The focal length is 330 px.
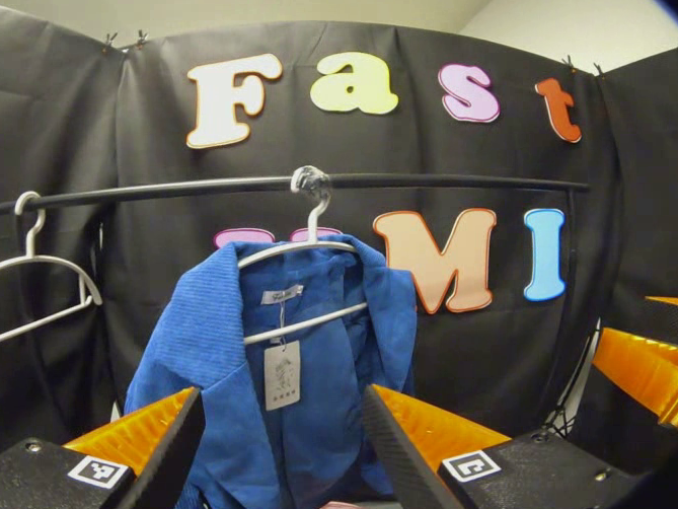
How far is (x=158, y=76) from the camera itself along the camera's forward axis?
68.7cm

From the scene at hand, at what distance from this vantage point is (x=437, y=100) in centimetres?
73.9

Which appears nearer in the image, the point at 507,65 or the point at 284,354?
the point at 284,354

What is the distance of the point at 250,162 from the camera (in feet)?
2.35

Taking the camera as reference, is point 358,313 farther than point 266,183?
Yes

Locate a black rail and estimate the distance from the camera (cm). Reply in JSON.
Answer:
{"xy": [442, 183], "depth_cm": 36.4}

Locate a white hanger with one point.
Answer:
(316, 246)

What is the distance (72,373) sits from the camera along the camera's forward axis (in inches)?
20.45

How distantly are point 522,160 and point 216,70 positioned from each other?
2.894 feet

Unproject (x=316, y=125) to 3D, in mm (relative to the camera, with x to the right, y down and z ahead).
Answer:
(-43, -351, 719)

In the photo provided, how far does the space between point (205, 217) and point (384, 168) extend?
447 mm

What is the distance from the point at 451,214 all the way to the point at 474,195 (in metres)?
0.09

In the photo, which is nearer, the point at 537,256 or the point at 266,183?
the point at 266,183

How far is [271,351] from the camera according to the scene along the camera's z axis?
30.9cm

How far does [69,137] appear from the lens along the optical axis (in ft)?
1.79

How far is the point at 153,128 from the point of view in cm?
69.3

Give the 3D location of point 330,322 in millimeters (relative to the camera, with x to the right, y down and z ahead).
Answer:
(-8, 90, 370)

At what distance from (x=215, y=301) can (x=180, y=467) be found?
142 mm

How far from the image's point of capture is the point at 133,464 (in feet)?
0.20

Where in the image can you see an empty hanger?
(11,300)

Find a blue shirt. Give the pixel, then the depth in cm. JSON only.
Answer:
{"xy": [281, 381], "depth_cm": 32.2}
